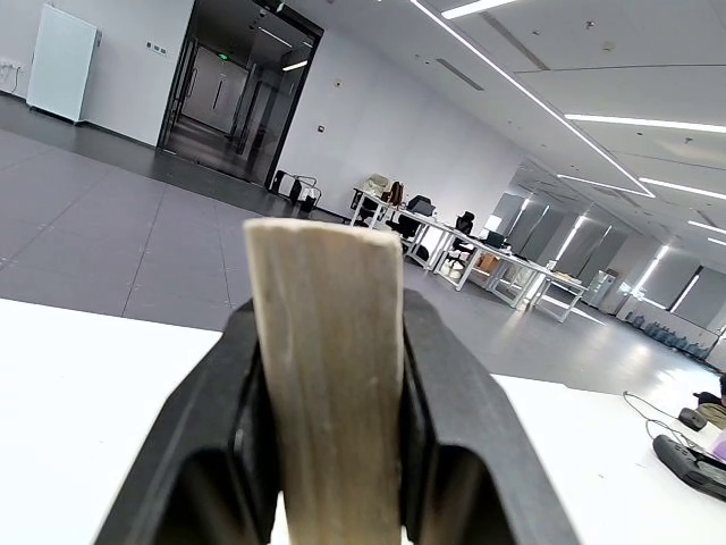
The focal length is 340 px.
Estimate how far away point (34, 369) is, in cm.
28.0
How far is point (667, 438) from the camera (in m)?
0.68
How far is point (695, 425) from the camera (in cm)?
95.1
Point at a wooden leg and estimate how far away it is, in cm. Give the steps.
Pixel: (326, 281)
Edges: (267, 382), (402, 382)
Apparent span = 402 - 267 = 135 px
Actual span ≈ 2.5 cm
Distance = focal length · actual span / apparent span = 340 · 2.5 / 135 = 6.3 cm
